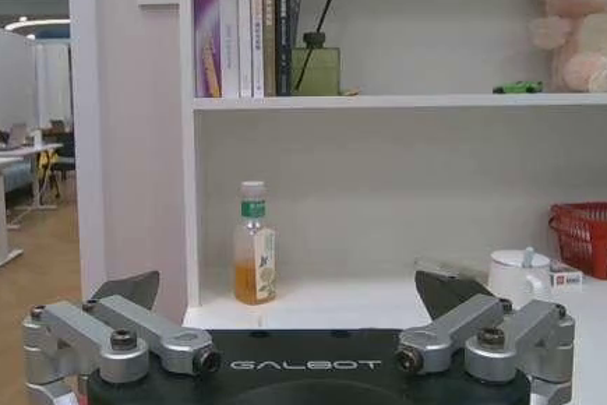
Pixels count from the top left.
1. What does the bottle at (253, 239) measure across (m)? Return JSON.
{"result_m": 0.07}
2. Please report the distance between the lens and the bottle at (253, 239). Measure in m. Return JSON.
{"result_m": 0.90}
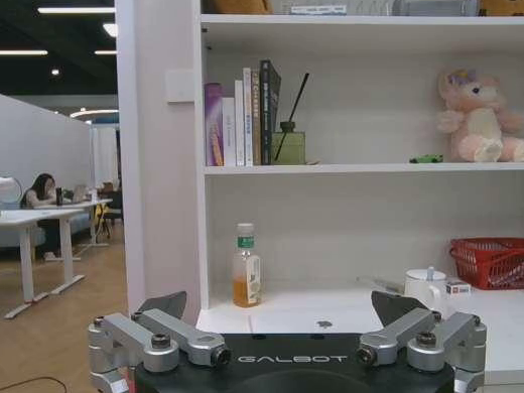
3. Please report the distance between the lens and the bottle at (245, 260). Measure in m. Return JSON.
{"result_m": 0.95}
